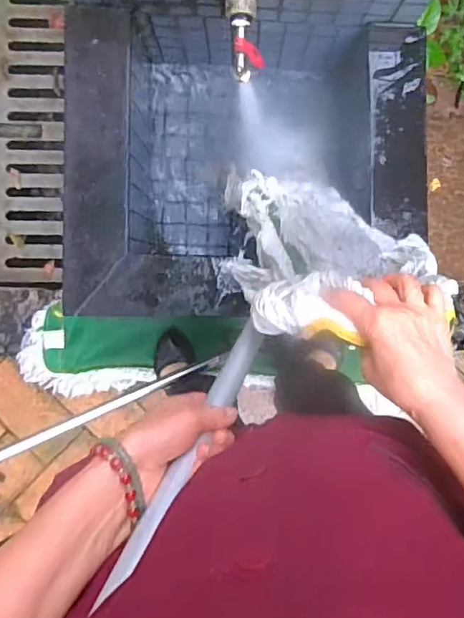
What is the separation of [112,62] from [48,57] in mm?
415

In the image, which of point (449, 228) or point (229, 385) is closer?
point (229, 385)

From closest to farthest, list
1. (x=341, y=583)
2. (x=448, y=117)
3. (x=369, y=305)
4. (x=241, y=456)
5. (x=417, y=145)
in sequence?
1. (x=341, y=583)
2. (x=241, y=456)
3. (x=369, y=305)
4. (x=417, y=145)
5. (x=448, y=117)

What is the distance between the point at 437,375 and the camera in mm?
422

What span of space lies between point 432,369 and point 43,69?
1.20 m

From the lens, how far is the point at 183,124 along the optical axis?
123.2 cm

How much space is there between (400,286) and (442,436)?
0.14 meters

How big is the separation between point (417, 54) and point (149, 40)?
1.697ft

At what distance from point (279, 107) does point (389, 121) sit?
33.8 cm

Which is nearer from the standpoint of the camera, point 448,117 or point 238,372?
point 238,372

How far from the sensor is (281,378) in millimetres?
1289

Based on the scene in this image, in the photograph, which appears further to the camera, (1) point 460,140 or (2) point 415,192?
(1) point 460,140

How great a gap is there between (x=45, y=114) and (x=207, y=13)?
53.7 cm

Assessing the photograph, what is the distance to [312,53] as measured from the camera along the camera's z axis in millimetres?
1094

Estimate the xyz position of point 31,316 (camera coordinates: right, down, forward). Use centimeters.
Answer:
(-42.0, 0.9, 127.2)

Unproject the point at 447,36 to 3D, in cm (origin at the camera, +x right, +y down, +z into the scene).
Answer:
(51.0, -64.4, 121.8)

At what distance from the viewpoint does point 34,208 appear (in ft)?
4.16

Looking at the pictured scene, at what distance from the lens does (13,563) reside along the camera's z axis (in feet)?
1.26

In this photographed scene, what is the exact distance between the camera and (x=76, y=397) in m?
1.29

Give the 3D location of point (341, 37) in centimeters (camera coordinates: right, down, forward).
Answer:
(20.7, -51.1, 99.0)

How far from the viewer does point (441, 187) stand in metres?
1.29

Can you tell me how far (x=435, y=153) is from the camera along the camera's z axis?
50.27 inches

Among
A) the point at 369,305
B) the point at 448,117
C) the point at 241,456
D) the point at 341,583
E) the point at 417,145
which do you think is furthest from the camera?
the point at 448,117
